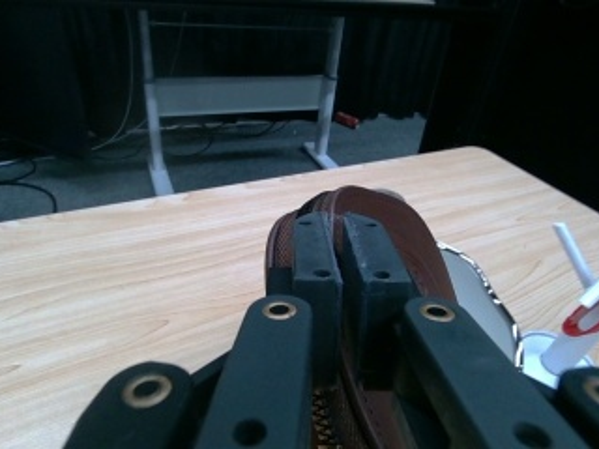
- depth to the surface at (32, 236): 0.37 metres
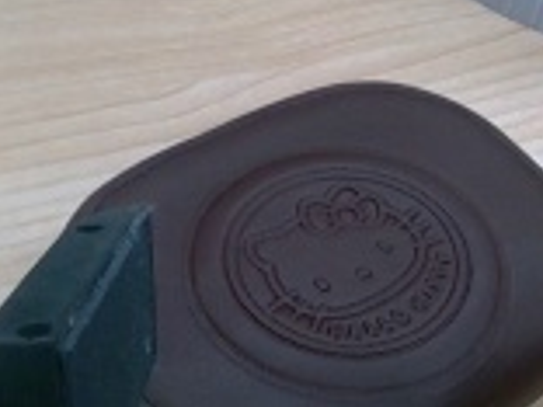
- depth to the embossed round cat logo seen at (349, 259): 0.15 metres
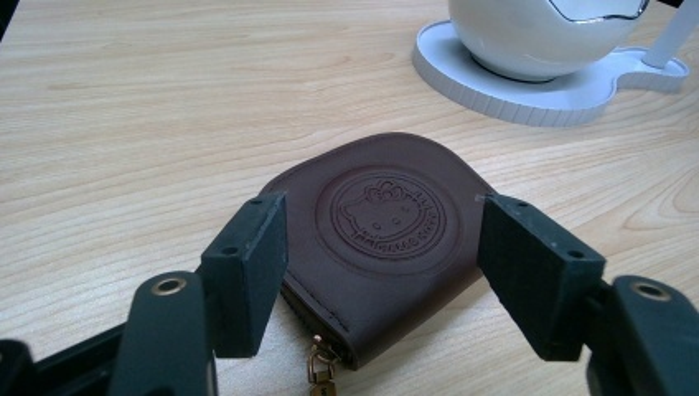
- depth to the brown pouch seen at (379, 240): 0.14 metres
